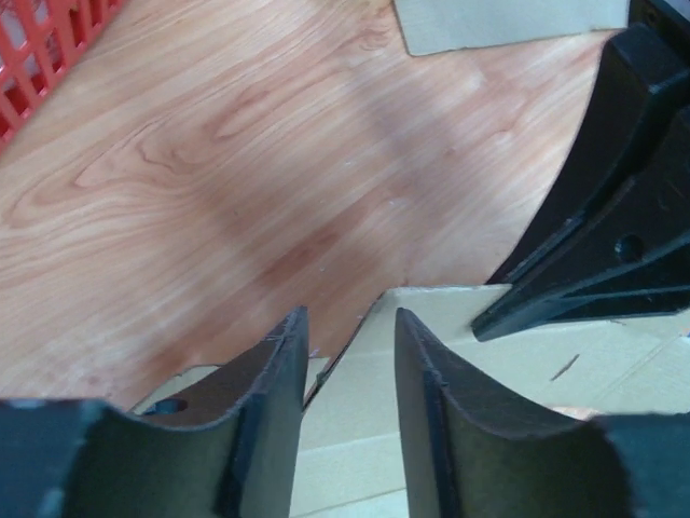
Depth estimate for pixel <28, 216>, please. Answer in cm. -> Pixel <28, 216> sits about 25 centimeters away.
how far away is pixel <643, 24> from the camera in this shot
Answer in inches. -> About 5 inches from the camera.
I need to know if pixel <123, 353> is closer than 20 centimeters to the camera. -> nope
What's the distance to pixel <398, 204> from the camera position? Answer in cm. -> About 33 centimeters.
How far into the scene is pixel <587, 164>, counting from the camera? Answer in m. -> It's roughly 0.14 meters from the lens.
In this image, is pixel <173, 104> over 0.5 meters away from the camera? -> nope
